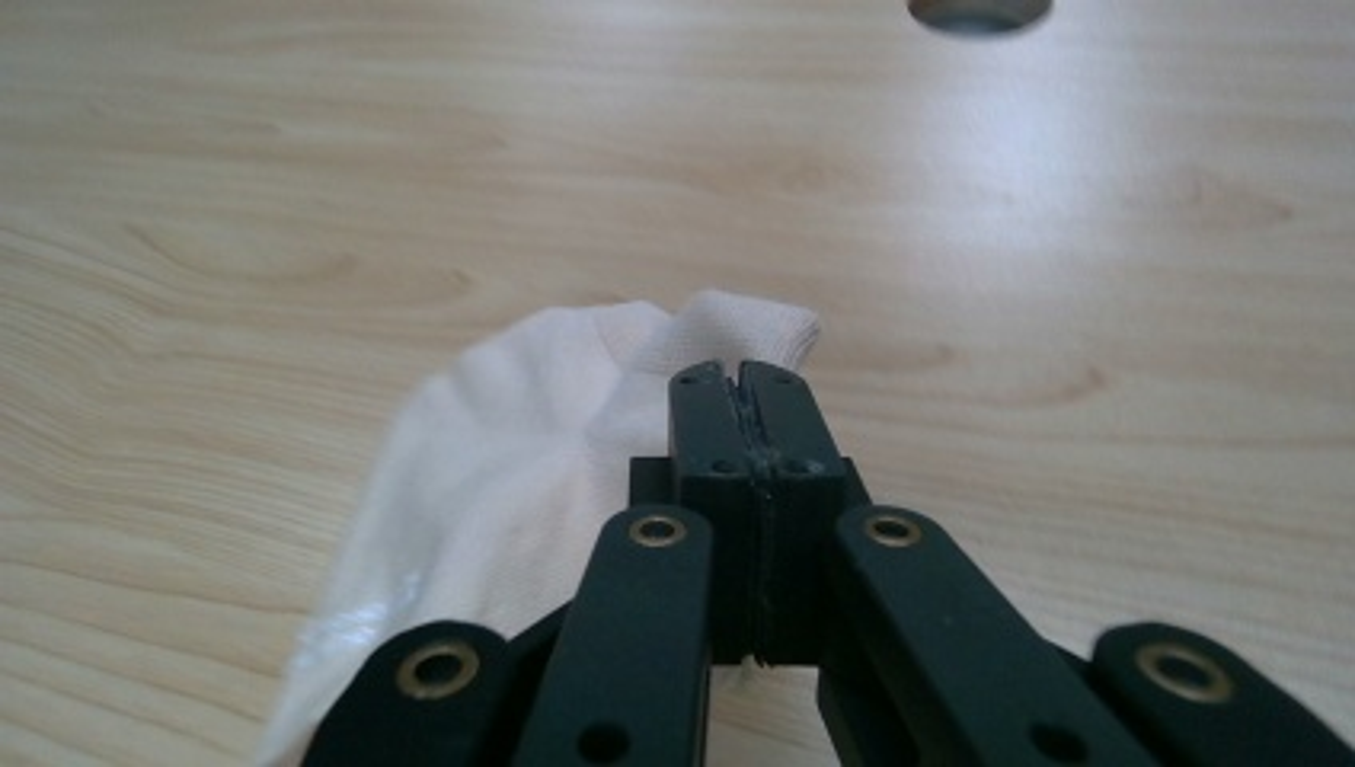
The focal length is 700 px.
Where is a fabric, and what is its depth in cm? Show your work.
Pixel: (496, 487)
Opposite edges: (273, 716), (668, 316)
Size in pixels = sqrt((668 - 273)^2 + (716 - 316)^2) = 562 px
Physical size: about 12.3 cm
Depth = focal length * physical size / size in pixels = 700 * 12.3 / 562 = 15.3 cm
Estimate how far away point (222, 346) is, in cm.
20.3
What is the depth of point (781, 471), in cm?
8.2
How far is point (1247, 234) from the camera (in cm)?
17.7
